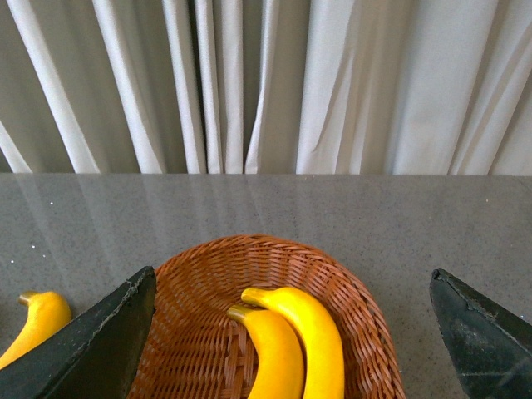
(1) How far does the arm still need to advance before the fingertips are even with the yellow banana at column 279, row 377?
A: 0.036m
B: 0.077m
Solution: B
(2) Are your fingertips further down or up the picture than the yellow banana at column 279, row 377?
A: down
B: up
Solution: B
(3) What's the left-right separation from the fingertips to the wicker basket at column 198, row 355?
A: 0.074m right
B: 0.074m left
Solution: B
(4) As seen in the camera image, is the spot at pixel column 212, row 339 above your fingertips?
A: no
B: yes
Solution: A
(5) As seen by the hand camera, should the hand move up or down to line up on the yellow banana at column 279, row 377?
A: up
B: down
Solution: B
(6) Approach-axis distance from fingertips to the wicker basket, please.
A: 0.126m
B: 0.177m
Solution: A
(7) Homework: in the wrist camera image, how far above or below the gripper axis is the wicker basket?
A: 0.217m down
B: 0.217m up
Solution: A
